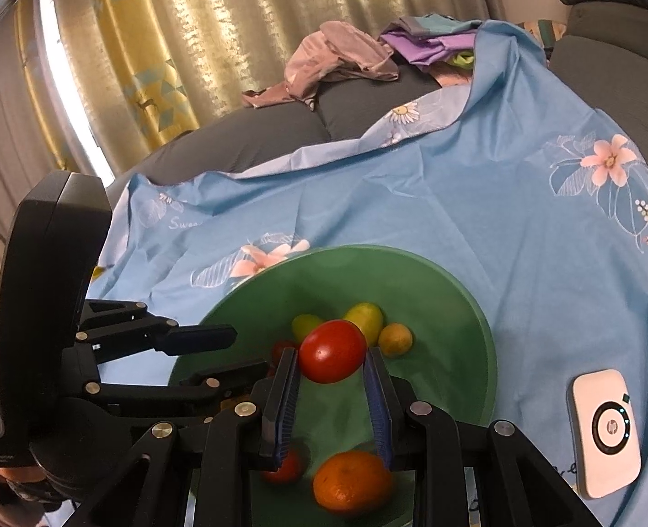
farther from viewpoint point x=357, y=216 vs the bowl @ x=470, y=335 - Point x=357, y=216.
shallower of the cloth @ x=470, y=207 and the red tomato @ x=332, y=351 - The red tomato.
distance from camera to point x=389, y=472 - 4.8 inches.
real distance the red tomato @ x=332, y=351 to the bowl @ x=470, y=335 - 3.3 inches.
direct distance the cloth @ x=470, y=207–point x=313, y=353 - 12.9 inches.
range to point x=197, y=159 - 22.7 inches.
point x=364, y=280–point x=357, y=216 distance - 7.0 inches.
